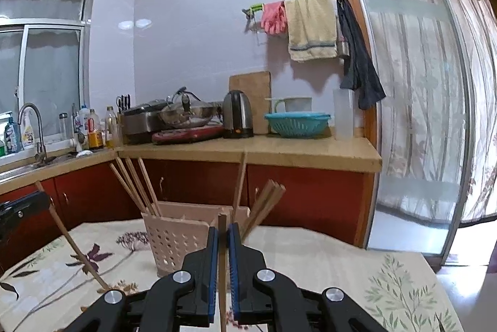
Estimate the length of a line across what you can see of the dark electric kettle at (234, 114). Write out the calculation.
Physical span: about 13.7 cm
Edges: (222, 115), (251, 113)
Span in the image = sqrt((251 - 222)^2 + (115 - 113)^2) = 29 px
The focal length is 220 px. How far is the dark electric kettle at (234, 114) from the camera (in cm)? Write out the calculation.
Distance = focal length * physical span / span in the image = 220 * 13.7 / 29 = 103.9 cm
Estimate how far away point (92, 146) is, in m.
1.272
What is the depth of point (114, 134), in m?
1.206
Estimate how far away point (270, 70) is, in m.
1.097
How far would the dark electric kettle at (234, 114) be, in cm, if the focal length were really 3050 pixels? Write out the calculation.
Distance = focal length * physical span / span in the image = 3050 * 13.7 / 29 = 1440.9 cm
